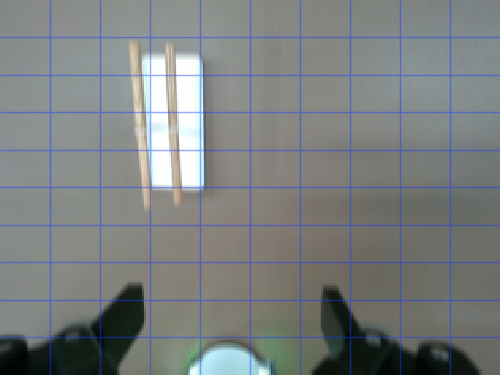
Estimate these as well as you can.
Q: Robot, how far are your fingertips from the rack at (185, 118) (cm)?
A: 44.8 cm
